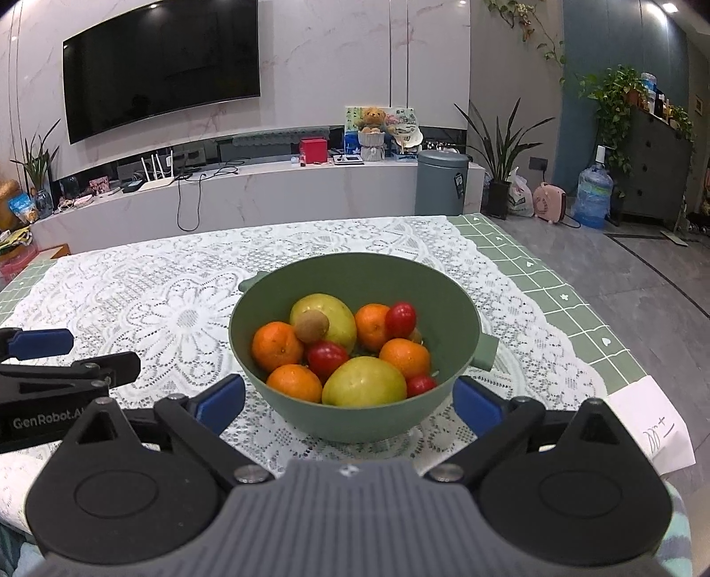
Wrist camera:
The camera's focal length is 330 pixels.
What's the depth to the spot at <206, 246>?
0.6 m

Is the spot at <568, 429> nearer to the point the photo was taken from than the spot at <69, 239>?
yep

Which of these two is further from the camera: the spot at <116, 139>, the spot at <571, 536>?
the spot at <116, 139>

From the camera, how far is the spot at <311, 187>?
1.6 m

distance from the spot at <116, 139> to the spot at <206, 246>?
1.6 m

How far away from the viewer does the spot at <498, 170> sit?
1.7 m

